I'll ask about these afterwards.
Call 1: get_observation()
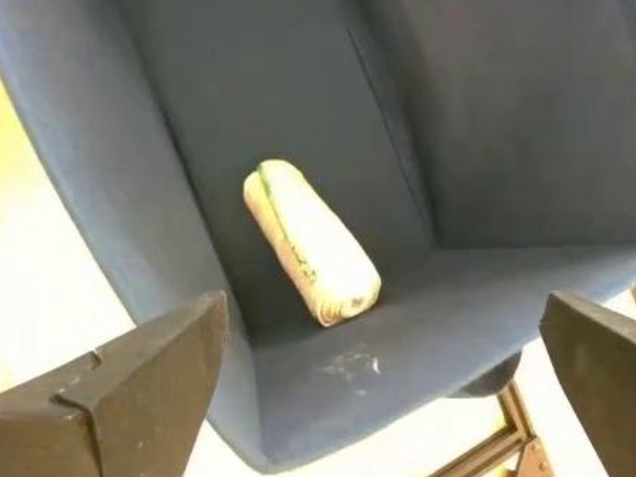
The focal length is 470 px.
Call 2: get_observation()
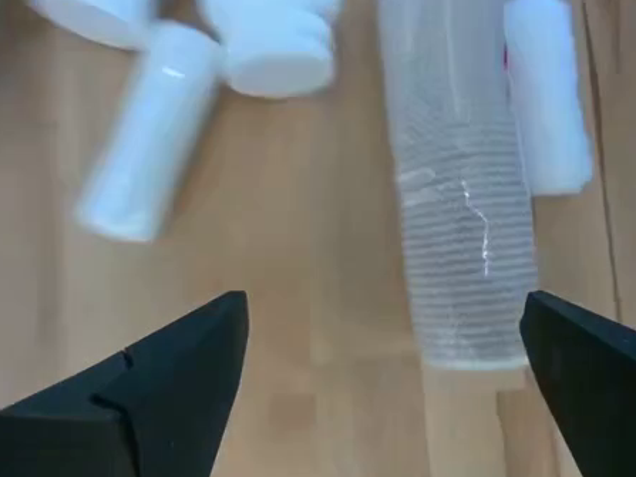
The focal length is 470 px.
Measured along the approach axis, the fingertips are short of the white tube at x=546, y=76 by ninety-five millimetres.
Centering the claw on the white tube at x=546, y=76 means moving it sixty-five millimetres right and fifty-two millimetres up.
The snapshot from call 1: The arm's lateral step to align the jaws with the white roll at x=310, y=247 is forty millimetres left.
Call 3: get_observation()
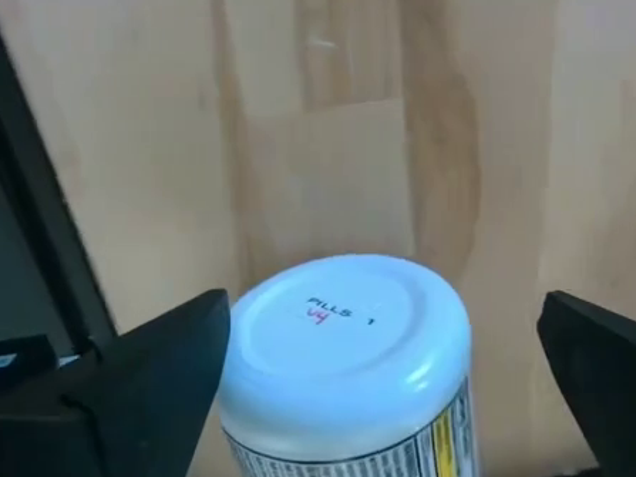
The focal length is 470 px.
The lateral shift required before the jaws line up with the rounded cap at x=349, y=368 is eleven millimetres left.
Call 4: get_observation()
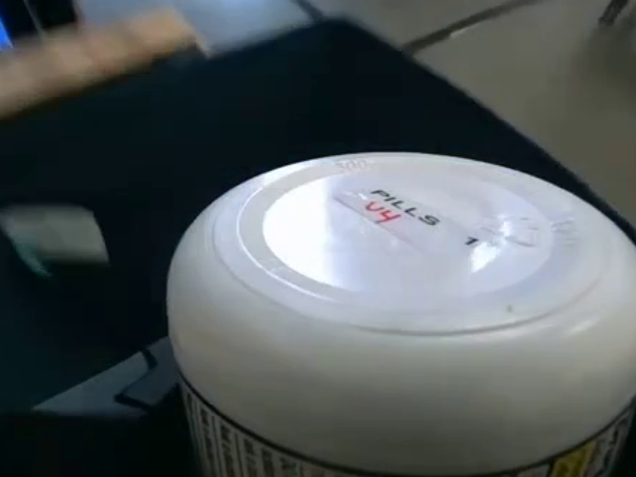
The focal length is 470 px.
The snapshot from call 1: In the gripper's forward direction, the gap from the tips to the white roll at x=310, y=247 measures two hundred six millimetres.
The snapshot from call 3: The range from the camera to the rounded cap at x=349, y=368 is ninety-eight millimetres.
